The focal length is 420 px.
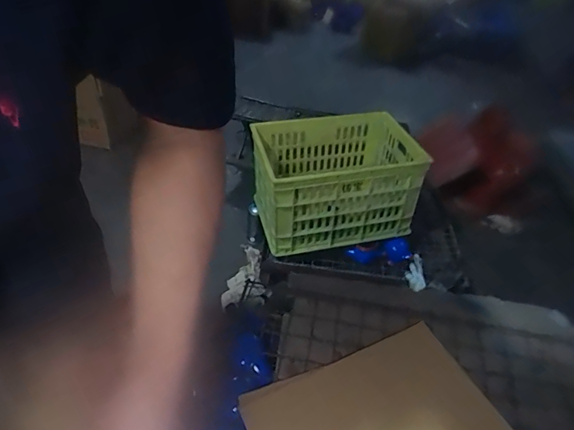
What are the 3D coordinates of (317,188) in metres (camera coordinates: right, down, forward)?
(0.089, -0.079, 1.211)

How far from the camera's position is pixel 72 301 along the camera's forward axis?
46.8 centimetres

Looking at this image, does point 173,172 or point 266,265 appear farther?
point 266,265

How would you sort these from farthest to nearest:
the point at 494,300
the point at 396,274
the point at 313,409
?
the point at 396,274, the point at 494,300, the point at 313,409

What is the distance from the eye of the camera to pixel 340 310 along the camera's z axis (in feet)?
2.655

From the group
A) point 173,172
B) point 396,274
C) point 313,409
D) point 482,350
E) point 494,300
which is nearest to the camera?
point 173,172

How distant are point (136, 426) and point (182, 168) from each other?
197mm

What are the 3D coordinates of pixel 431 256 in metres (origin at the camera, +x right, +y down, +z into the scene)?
(0.514, 0.146, 1.462)

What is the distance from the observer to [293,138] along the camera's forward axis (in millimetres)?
1428

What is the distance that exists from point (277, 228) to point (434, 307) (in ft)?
1.779

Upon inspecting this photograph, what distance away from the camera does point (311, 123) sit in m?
1.421

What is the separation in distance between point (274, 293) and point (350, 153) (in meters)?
0.569

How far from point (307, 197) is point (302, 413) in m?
0.674

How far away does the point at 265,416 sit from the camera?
64.3 centimetres

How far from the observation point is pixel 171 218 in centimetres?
34.7

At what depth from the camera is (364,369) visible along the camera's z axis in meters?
0.719

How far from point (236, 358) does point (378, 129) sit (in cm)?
97.5

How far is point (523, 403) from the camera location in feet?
2.253

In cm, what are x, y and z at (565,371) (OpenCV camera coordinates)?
(48.8, 27.4, 71.8)

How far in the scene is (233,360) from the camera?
758 mm

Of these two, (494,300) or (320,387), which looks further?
(494,300)

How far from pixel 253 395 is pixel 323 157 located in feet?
3.203

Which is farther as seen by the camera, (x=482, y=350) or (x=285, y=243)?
(x=285, y=243)
